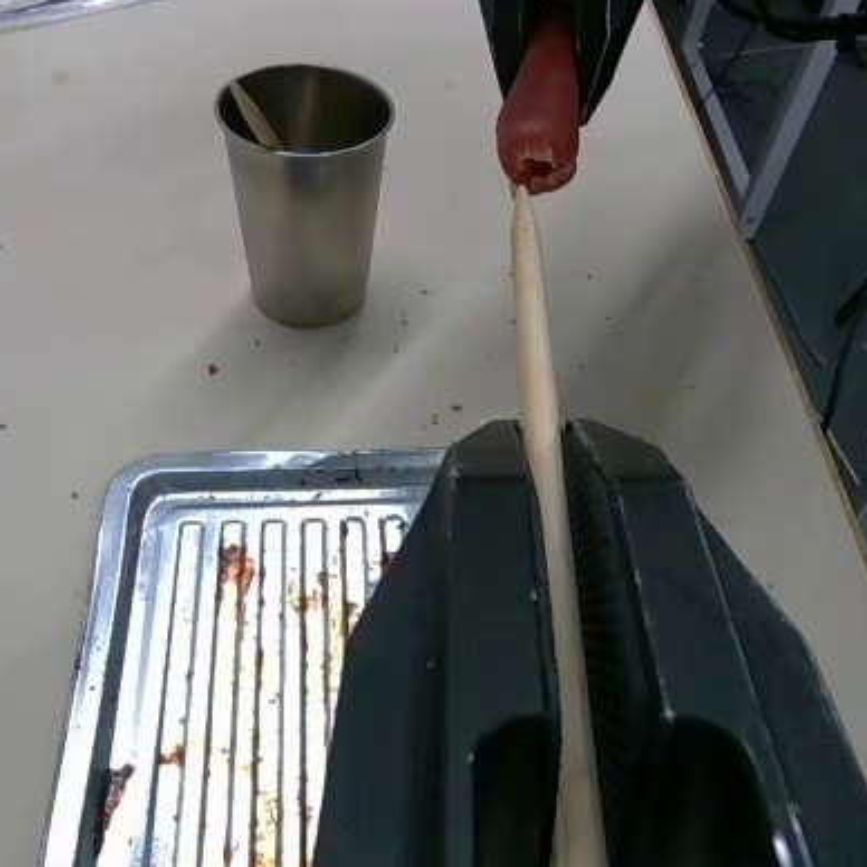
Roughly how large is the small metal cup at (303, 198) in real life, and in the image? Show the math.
True size: about 9.3 cm
Opposite edges: (303, 65), (303, 327)
Size in the image = 327 - 65 = 262 px
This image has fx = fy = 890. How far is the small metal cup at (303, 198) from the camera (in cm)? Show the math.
Depth = focal length * true size / size in the image = 890 * 9.3 / 262 = 31.6 cm
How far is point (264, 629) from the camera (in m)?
0.24
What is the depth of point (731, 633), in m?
0.06
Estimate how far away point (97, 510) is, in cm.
26.5
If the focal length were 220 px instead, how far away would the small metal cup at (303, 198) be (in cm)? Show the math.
Depth = focal length * true size / size in the image = 220 * 9.3 / 262 = 7.8 cm
